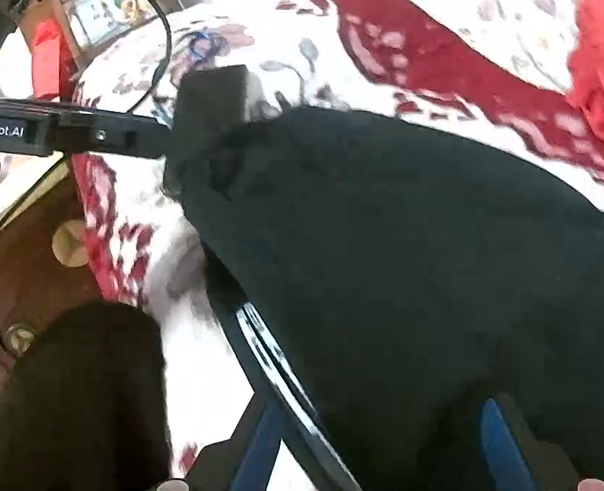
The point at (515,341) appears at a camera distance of 14.5 cm.
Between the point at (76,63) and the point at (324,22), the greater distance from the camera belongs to the point at (76,63).
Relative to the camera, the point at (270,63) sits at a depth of 46.6 cm.
